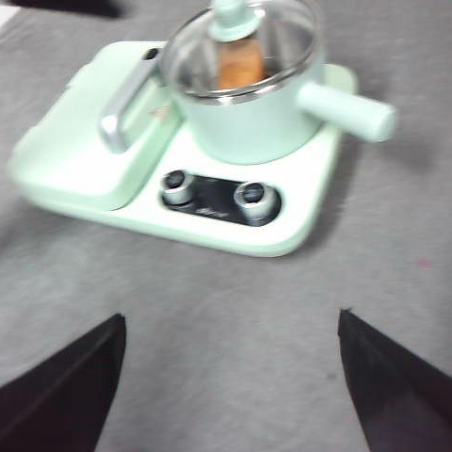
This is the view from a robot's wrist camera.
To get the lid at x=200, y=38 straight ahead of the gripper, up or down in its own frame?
up
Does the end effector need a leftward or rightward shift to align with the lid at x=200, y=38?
left
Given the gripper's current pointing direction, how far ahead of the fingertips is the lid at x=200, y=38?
14.2in
